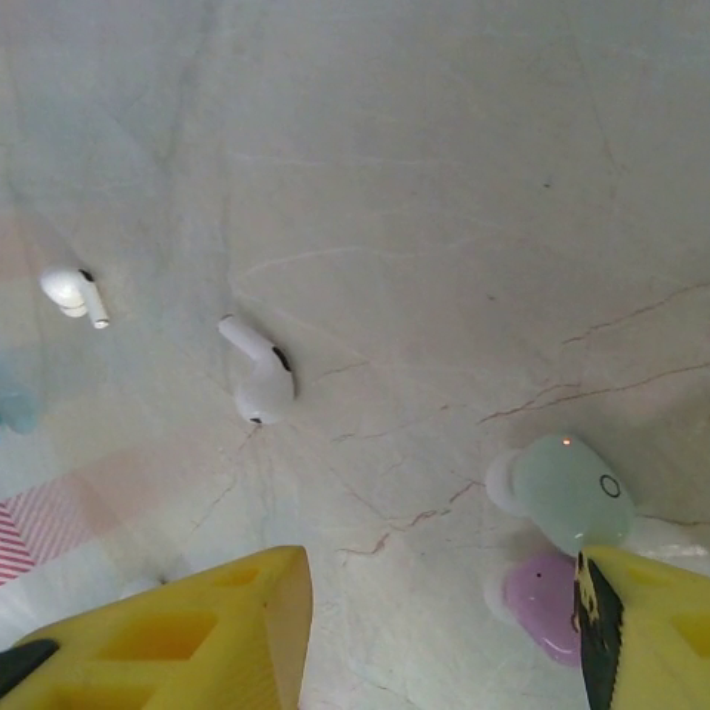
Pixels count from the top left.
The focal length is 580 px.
Horizontal direction the loose mint earbud at (565, 493) must be moved in the image to align with the gripper: left.
On the horizontal axis of the image, the gripper is positioned relative to the lilac earbud at (540, 599) on the left.
